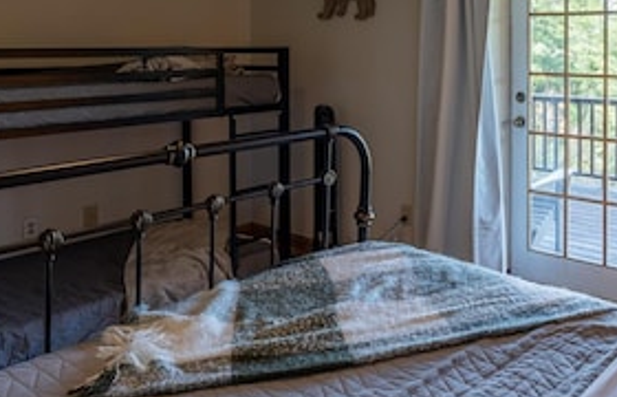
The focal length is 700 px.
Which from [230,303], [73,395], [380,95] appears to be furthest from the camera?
[380,95]

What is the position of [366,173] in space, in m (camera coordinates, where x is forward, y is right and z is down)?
(2.33, 0.20, -0.09)

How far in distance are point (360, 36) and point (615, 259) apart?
1761 millimetres

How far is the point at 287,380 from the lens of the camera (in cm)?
147

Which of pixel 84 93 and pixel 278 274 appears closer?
pixel 278 274

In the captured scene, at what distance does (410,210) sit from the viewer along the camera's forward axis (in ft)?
12.2

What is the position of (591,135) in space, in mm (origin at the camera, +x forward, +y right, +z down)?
(3117, 1329, -286)

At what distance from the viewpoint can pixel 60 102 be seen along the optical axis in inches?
113

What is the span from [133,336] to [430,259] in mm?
792

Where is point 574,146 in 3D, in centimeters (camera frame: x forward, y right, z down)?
(320, 127, -24)

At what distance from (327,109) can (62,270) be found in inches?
56.5

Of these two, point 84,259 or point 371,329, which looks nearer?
point 371,329

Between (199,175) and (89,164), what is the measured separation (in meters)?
2.60

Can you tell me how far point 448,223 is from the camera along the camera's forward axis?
11.2 ft

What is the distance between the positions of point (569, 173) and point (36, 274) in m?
2.41

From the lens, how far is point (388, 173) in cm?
380

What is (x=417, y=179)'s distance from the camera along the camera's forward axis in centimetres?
357

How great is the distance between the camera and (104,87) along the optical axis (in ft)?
9.90

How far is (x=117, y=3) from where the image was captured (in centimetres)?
393

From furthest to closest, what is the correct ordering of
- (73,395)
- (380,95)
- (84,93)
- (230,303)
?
(380,95)
(84,93)
(230,303)
(73,395)

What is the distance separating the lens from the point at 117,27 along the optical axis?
396 centimetres

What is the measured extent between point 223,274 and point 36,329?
658 mm

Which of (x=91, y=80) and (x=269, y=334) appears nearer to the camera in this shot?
(x=269, y=334)
